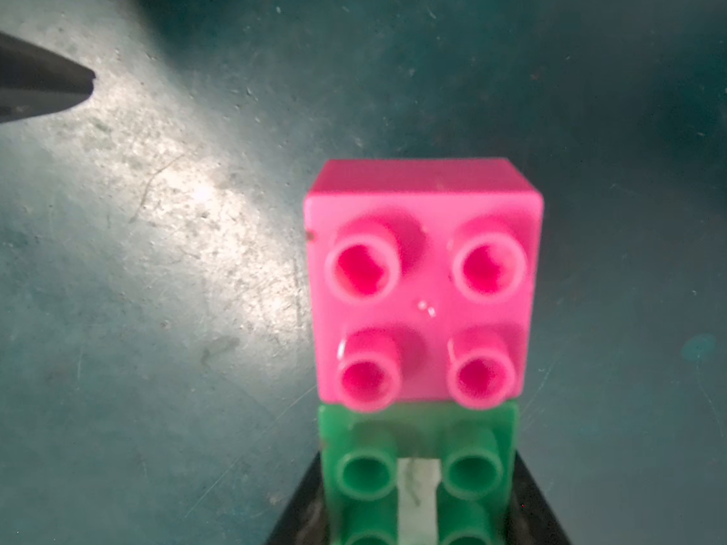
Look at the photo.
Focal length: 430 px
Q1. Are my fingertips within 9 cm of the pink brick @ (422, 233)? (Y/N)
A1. Y

